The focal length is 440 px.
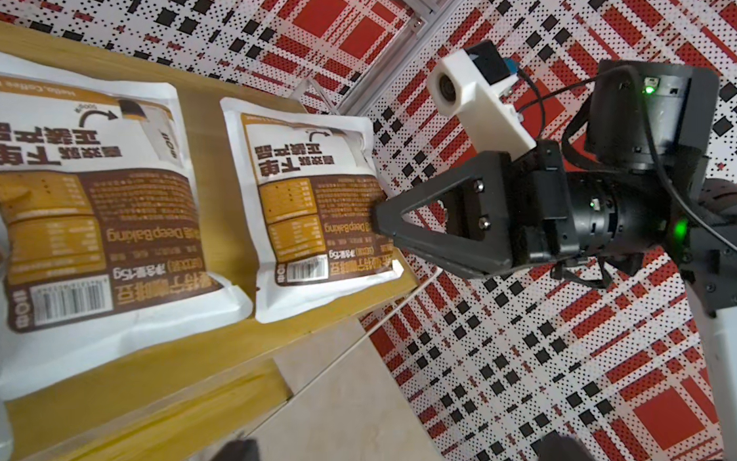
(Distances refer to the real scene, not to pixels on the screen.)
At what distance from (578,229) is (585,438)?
606 mm

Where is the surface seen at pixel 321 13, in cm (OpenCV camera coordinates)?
(-6.9, -31.1, 67.0)

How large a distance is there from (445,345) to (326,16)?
0.573 meters

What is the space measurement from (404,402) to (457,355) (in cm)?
12.3

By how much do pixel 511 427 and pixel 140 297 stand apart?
0.760 m

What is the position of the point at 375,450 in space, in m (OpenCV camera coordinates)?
(0.013, 0.309, 0.685)

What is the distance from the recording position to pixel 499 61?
0.973ft

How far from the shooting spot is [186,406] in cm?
35.6

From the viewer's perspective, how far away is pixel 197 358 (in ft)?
0.603

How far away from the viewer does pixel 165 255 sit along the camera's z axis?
17.3cm

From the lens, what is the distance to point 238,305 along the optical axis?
19.8 centimetres

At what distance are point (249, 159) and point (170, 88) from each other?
0.050 meters

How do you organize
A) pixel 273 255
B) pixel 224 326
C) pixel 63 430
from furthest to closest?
pixel 273 255 → pixel 224 326 → pixel 63 430

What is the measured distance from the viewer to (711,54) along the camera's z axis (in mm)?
586

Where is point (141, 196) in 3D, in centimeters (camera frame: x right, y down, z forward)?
(-8.7, -1.3, 17.6)

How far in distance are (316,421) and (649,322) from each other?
1.684ft

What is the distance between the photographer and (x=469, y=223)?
0.897ft

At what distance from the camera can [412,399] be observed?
87.7 cm

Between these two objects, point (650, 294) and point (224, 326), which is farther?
point (650, 294)

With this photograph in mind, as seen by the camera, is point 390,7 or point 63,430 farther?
point 390,7

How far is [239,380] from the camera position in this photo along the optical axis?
40.0 centimetres

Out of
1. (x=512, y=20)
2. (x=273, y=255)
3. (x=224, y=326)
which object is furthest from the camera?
(x=512, y=20)

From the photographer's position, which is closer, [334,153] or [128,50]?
[334,153]
